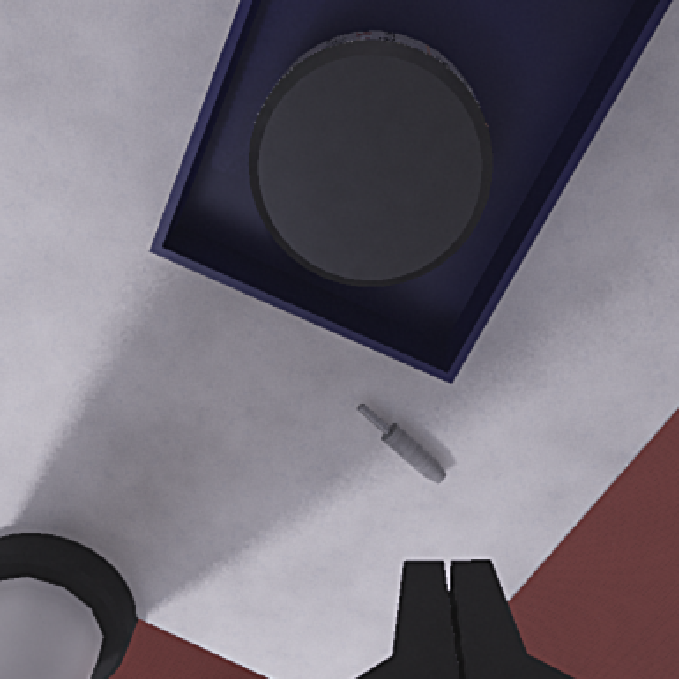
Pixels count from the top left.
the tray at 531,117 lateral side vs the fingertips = Right.
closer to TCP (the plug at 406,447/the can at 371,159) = The can.
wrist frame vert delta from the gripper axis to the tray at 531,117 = Up by 12 mm.
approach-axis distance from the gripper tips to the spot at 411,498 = 259 mm.
